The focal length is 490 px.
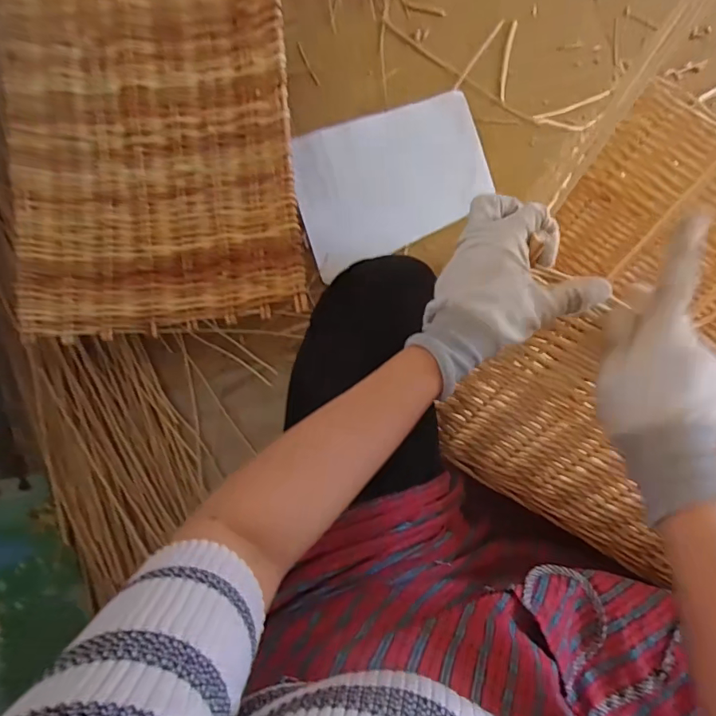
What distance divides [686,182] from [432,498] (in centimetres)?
53.7

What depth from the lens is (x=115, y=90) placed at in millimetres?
747

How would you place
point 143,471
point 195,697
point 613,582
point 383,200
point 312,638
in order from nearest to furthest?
1. point 195,697
2. point 312,638
3. point 613,582
4. point 143,471
5. point 383,200

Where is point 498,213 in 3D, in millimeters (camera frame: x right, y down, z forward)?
(113, -114, 410)

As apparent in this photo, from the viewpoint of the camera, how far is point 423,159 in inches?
35.43

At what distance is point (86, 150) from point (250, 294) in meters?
0.319

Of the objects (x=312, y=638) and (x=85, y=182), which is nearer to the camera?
(x=312, y=638)

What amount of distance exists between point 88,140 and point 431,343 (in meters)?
0.650

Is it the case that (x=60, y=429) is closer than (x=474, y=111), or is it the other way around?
(x=60, y=429)

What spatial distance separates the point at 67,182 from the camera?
0.716 metres

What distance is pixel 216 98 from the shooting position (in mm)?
752

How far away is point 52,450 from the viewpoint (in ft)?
2.477

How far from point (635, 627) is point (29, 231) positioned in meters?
0.868

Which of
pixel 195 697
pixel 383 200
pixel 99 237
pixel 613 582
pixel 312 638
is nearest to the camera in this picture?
pixel 195 697

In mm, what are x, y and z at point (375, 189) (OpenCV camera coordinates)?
(29, -292, 891)

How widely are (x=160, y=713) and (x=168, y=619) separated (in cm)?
5.2

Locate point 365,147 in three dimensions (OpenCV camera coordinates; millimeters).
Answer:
(10, -357, 879)

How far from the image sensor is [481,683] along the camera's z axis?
33.4 cm

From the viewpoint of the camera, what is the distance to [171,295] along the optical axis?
713 mm

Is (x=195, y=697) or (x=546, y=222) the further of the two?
(x=546, y=222)

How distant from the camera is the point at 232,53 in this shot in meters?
0.758

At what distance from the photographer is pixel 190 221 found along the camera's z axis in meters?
0.726

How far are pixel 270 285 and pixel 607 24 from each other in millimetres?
794
